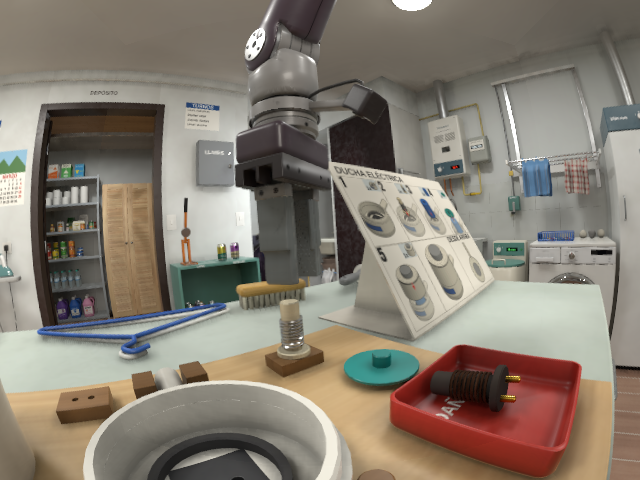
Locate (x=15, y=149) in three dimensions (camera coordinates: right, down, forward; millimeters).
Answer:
(-2162, -643, 1140)

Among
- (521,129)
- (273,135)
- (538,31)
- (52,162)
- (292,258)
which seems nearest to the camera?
(273,135)

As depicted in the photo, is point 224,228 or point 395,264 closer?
point 395,264

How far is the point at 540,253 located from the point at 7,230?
139.68 inches

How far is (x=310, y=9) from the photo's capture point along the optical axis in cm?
21.4

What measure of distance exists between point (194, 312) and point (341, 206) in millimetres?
2475

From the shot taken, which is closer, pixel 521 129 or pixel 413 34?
pixel 413 34

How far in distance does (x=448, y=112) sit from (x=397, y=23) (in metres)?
1.097

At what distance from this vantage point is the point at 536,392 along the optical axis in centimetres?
15.4

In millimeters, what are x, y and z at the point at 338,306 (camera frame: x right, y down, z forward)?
(37, 133, 564)

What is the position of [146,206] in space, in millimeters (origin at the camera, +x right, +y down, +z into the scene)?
(-2274, -439, 3289)

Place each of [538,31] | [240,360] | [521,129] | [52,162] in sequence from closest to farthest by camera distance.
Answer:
1. [240,360]
2. [538,31]
3. [521,129]
4. [52,162]

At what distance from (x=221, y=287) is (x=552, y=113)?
306.7 centimetres

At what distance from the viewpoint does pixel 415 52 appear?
1887mm

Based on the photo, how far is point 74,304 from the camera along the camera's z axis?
268.1 cm

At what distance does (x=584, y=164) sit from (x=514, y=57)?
1.104 m

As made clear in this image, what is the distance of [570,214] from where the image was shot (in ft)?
5.368

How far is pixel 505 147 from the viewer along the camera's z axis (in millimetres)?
2023

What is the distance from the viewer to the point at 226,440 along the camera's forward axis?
4.48 inches

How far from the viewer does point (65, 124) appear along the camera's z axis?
5.461 feet

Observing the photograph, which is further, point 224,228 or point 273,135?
point 224,228

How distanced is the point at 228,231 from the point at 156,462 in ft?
7.484

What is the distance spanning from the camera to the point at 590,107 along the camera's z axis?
4.444 ft
